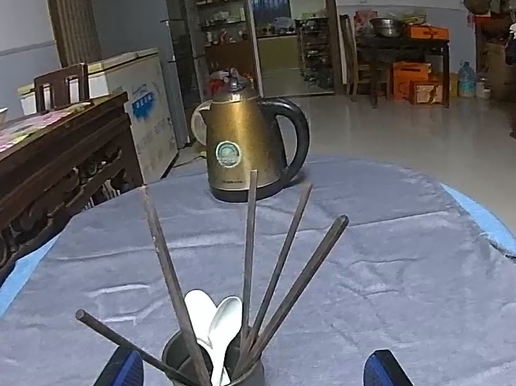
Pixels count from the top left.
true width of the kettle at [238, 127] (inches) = 8.8
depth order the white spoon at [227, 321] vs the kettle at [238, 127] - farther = kettle
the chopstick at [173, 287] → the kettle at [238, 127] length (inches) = 18.7
